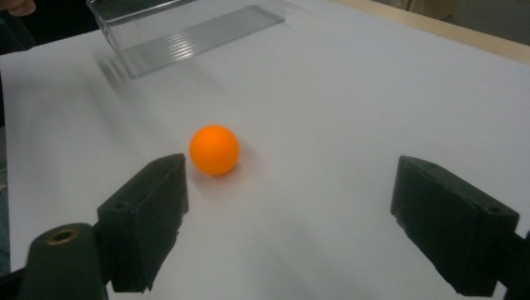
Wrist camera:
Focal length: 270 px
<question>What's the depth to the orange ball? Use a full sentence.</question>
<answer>The z-distance from the camera to the orange ball is 20.7 cm.</answer>
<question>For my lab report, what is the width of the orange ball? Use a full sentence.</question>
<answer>From the image, the width of the orange ball is estimated at 3.8 cm.</answer>
